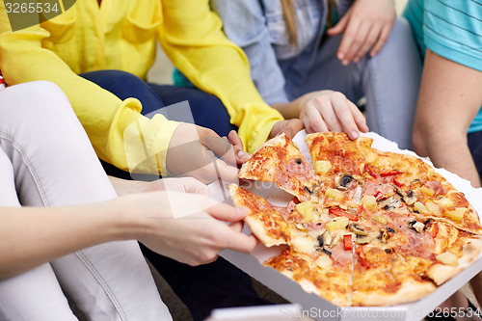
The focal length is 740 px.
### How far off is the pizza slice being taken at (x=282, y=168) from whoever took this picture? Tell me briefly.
41.9 in from the camera.

